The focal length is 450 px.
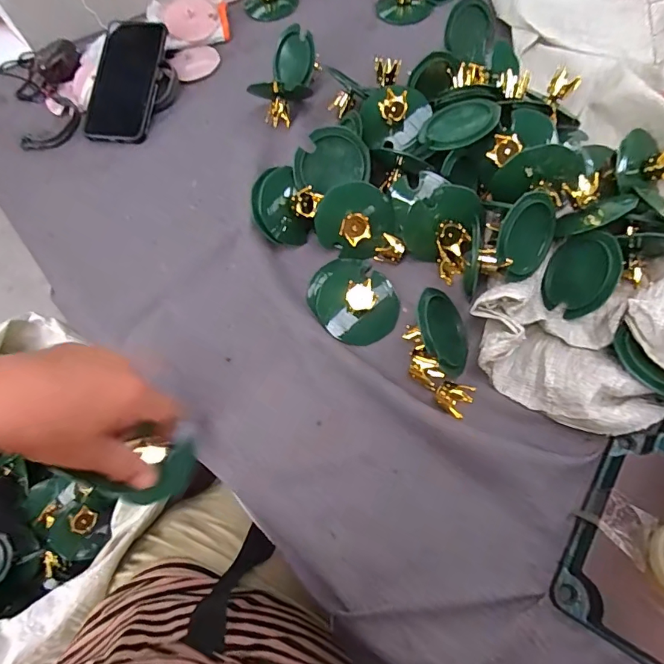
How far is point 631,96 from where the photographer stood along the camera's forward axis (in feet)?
1.446

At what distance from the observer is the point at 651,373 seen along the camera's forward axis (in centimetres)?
35.3

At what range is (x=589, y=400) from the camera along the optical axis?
34.3cm

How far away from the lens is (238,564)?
428 millimetres

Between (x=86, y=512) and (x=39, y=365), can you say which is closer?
(x=39, y=365)

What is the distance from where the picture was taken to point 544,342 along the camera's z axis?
1.262 feet

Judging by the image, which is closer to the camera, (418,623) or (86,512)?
(418,623)

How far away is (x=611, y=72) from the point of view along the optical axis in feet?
1.538

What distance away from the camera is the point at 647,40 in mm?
487

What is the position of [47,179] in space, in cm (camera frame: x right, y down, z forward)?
(-32.4, -17.4, 51.4)

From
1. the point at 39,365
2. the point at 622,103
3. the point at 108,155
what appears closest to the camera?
the point at 39,365

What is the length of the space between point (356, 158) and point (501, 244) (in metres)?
0.168

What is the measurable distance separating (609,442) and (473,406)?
0.352 ft

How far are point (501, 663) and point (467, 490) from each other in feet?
0.360

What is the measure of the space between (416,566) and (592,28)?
0.586 metres

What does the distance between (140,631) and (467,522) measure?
0.885ft

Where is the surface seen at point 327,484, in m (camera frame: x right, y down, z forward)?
(-0.004, 0.124, 0.366)

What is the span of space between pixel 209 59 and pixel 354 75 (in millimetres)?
201

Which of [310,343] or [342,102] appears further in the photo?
[342,102]

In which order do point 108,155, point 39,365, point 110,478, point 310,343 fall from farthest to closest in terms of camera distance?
point 108,155, point 310,343, point 110,478, point 39,365

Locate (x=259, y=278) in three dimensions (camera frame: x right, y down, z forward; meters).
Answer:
(-0.071, -0.053, 0.445)

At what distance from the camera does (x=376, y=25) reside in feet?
2.008

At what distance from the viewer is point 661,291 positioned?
14.18 inches
